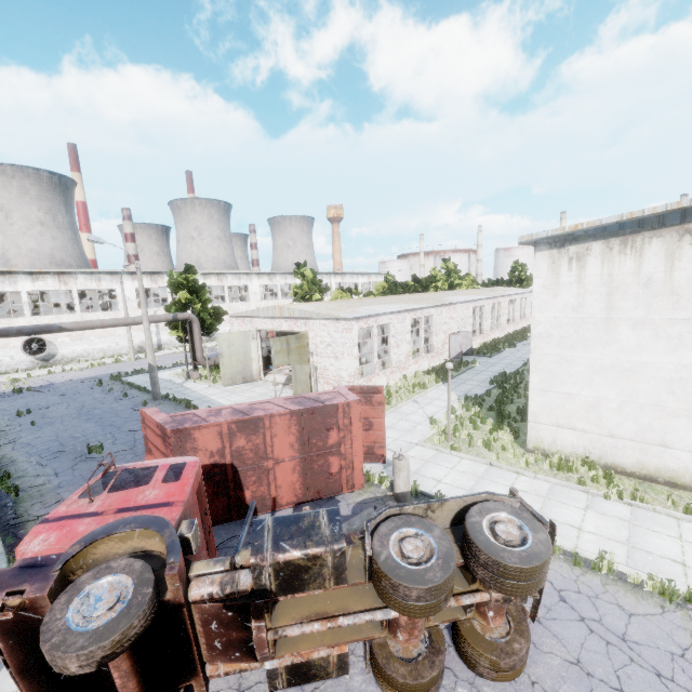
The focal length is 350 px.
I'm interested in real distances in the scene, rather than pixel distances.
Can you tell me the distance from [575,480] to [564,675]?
6.93 meters

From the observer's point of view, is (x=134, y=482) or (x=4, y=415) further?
(x=4, y=415)

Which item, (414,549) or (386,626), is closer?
(414,549)

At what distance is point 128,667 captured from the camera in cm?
491

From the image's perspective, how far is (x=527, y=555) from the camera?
202 inches

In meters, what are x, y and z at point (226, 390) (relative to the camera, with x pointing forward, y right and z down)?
(24.27, -8.38, 3.15)

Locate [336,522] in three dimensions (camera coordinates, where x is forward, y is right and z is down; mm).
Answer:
(5449, -145, 2784)

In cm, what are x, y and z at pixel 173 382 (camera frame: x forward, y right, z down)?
(2748, -1370, 288)

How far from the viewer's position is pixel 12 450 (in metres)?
16.0

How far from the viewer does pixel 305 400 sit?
11242mm

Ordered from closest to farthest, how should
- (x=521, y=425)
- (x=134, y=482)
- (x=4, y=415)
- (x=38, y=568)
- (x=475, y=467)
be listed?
(x=38, y=568) → (x=134, y=482) → (x=475, y=467) → (x=521, y=425) → (x=4, y=415)

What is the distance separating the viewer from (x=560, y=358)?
12266 millimetres

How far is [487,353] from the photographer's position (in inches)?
1271

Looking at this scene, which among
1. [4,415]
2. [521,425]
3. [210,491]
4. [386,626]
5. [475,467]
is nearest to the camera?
[386,626]

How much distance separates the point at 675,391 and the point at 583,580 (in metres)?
6.63

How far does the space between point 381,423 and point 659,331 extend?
9112mm

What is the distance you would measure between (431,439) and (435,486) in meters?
3.62

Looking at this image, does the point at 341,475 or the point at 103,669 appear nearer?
the point at 103,669

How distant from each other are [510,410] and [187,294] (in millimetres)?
25393

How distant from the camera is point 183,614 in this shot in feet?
16.9

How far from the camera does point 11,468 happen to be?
561 inches

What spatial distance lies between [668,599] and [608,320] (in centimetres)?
754

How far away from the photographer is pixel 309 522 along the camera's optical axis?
546cm
